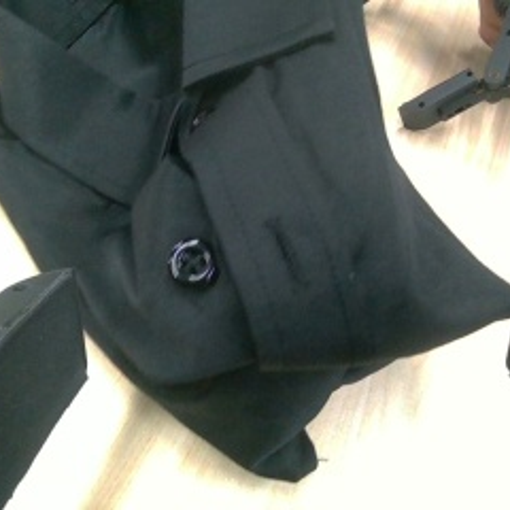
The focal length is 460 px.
the button, width
1.0 centimetres

How far away from the viewer does the button sit?
10.1 centimetres

